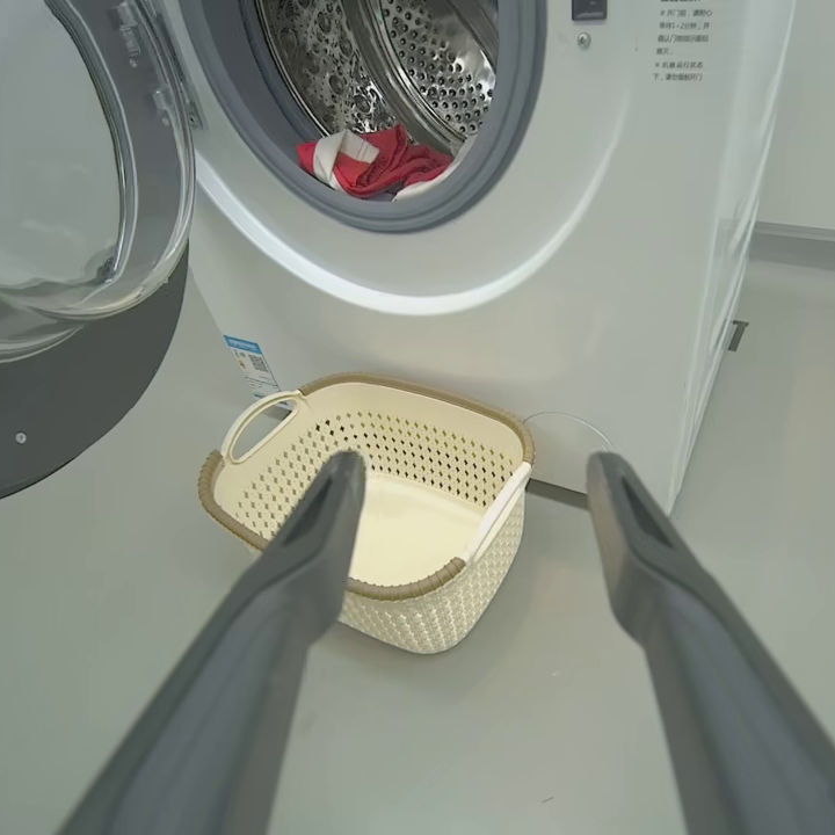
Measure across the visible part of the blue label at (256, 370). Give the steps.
Physical size ~ 7.9 cm
Edge pixels: (240, 339), (268, 393)
Apparent size = sqrt((268 - 240)**2 + (393 - 339)**2) = 61 px
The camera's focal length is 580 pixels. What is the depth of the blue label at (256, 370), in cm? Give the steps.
Depth = focal length * physical size / apparent size = 580 * 7.9 / 61 = 75.1 cm
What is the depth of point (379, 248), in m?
0.545
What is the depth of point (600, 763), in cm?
45.5
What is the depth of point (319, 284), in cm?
59.1
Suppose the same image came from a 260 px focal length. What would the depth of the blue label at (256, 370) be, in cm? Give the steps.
Depth = focal length * physical size / apparent size = 260 * 7.9 / 61 = 33.7 cm
